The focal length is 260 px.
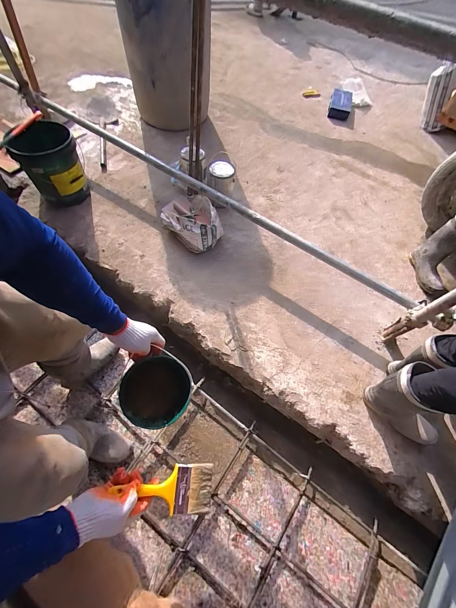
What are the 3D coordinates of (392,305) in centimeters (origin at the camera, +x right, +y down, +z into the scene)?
(85.3, 0.8, 134.1)

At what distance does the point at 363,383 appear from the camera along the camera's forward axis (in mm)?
1126

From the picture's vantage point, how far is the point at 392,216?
1.66 meters

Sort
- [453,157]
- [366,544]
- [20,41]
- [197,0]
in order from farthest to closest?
[453,157] > [20,41] > [366,544] > [197,0]

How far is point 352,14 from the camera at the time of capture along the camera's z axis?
23.06 inches

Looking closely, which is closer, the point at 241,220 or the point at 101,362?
the point at 101,362

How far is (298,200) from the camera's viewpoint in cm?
161.4

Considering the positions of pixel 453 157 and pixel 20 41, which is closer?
pixel 20 41

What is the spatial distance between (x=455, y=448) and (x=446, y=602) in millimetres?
471

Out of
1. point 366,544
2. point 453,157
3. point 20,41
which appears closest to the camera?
point 366,544

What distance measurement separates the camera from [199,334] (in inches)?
46.74

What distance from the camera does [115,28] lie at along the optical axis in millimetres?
1791

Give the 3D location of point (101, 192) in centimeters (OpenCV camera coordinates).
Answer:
(-70.1, -61.8, 143.5)

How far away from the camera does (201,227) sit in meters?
1.27

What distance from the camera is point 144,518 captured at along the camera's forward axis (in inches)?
38.00

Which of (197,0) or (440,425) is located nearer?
(197,0)

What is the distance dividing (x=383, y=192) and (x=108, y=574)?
2.34 metres

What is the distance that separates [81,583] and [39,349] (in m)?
0.73

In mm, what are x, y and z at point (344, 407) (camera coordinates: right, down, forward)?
(484, 427, 1071)

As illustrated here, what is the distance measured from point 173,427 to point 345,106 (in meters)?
2.58

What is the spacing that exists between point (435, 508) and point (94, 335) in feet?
5.06

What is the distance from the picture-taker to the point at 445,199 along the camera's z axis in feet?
4.88

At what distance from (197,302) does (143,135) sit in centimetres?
121.3
